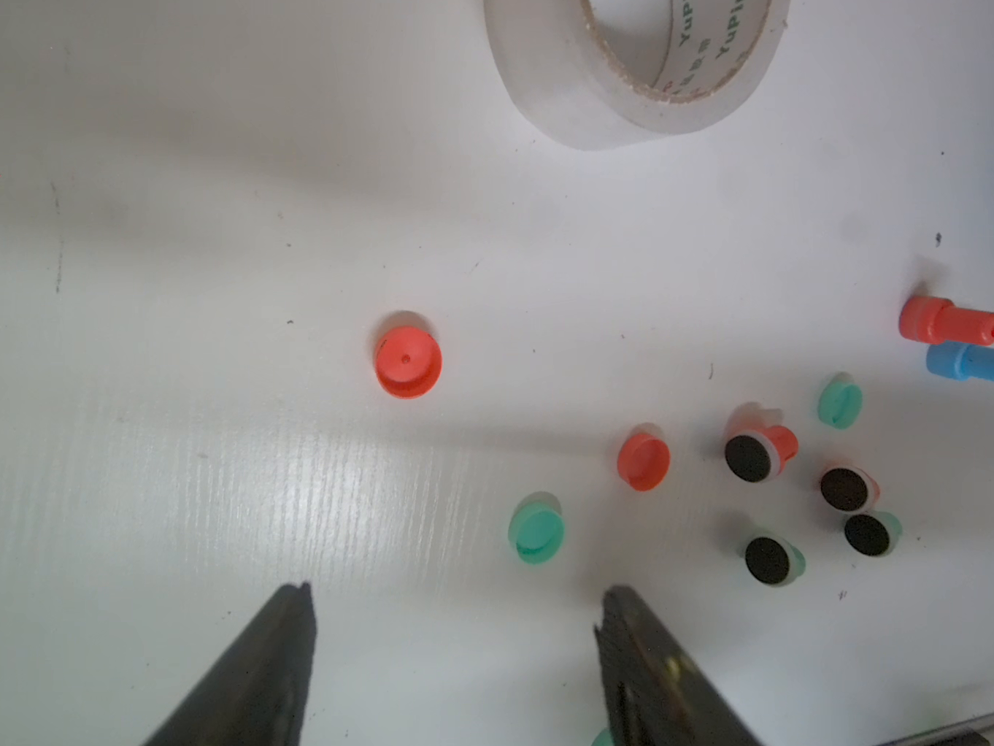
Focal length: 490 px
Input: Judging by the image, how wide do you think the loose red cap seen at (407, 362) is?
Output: Roughly 2.7 centimeters.
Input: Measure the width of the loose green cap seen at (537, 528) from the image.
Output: Roughly 2.7 centimeters.
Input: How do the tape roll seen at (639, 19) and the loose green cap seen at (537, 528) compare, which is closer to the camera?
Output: The tape roll.
